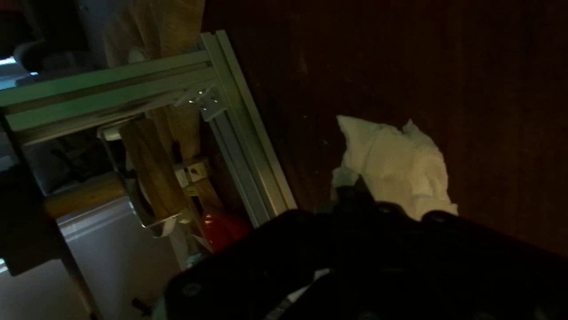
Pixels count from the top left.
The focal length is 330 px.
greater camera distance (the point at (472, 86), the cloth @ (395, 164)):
the point at (472, 86)
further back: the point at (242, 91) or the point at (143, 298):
the point at (143, 298)
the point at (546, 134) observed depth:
0.22 m
